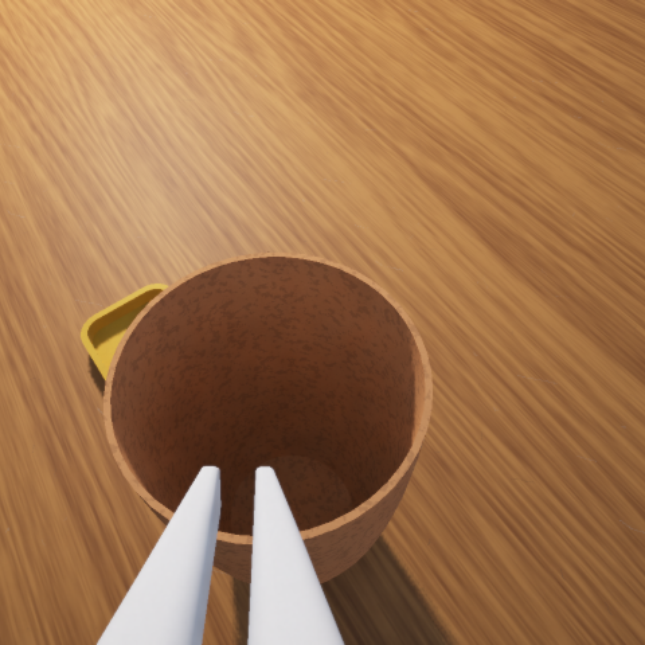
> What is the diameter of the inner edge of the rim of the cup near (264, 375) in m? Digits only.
0.094
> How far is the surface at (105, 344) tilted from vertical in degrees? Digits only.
90
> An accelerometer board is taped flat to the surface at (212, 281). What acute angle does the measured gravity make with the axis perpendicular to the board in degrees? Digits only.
90
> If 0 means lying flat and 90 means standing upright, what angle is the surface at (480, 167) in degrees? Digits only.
0
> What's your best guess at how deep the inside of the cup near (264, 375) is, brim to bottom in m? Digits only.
0.135
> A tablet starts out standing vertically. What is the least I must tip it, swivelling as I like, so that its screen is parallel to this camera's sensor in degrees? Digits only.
55
